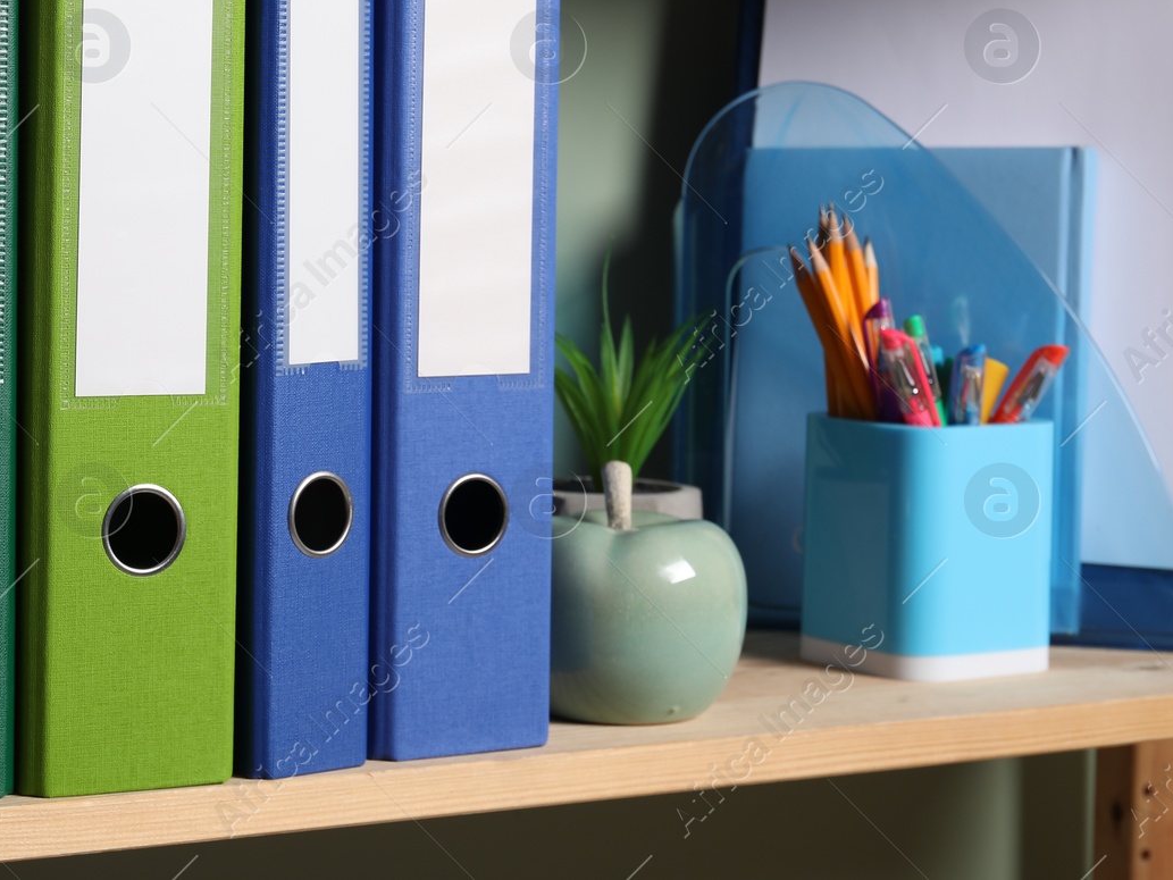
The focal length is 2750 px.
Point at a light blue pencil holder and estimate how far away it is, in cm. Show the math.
Location: (927, 549)
Endpoints: (905, 426), (948, 679)
Span in pixels = √((948 − 905)² + (679 − 426)²) = 257 px
Physical span ≈ 9.8 cm
Distance from the camera = focal length × physical span / span in pixels = 2750 × 9.8 / 257 = 104.9 cm
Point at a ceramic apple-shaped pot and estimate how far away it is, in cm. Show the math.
Location: (644, 619)
Endpoints: (598, 722), (685, 521)
Span in pixels = √((685 − 598)² + (722 − 521)²) = 219 px
Physical span ≈ 7.8 cm
Distance from the camera = focal length × physical span / span in pixels = 2750 × 7.8 / 219 = 97.9 cm
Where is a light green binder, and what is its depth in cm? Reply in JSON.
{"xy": [127, 301], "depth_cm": 87.3}
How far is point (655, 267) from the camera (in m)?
1.215
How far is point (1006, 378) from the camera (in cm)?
109.8
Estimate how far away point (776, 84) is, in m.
1.165
